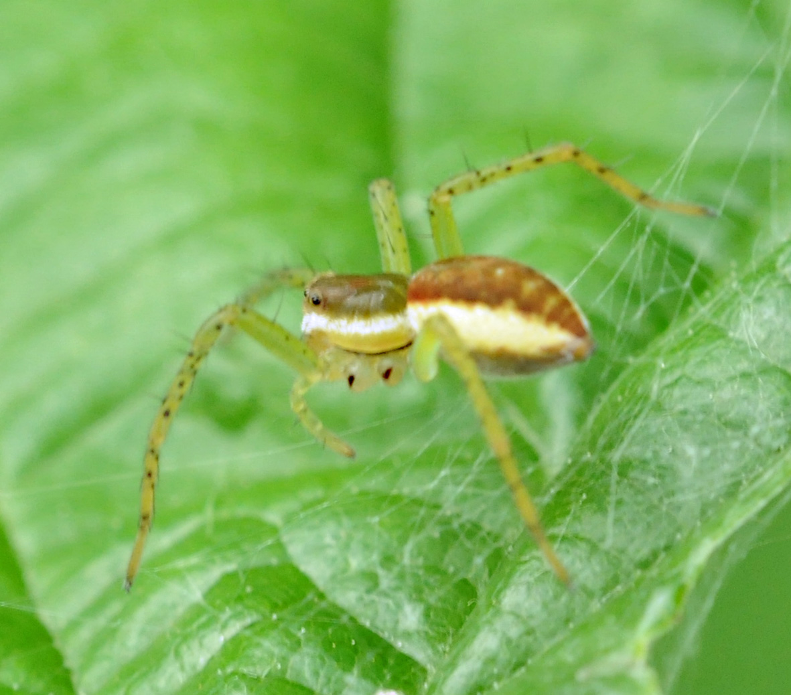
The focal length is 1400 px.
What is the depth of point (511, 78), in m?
0.052
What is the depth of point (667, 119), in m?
0.049
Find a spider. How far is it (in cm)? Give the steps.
Pixel: (413, 324)
Edges: (148, 438), (709, 209)
Span in the image = sqrt((709 - 148)^2 + (438 - 209)^2) = 606 px
Physical span ≈ 1.9 cm
Distance from the camera = focal length * physical span / span in the image = 1400 * 1.9 / 606 = 4.4 cm
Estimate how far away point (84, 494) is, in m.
0.046
